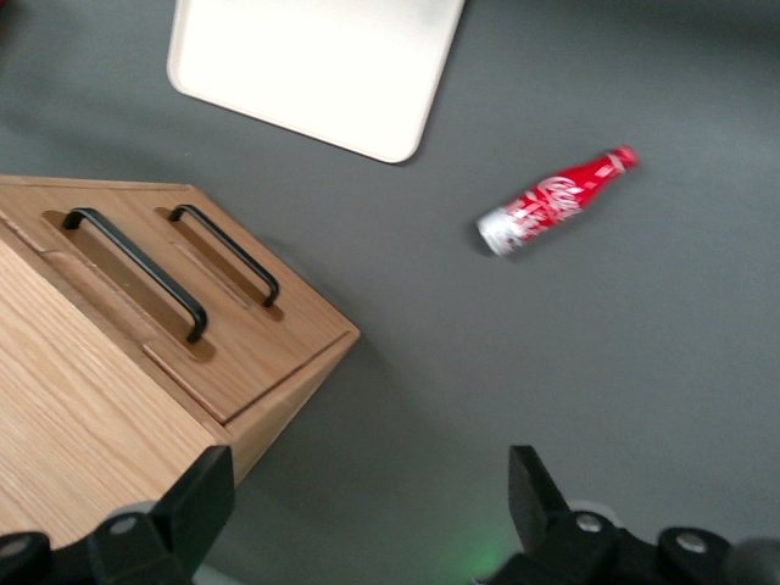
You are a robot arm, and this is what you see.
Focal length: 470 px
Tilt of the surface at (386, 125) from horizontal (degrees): 0
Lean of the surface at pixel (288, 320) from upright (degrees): 2
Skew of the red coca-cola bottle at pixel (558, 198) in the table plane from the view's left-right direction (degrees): 33
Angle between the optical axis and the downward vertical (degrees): 20
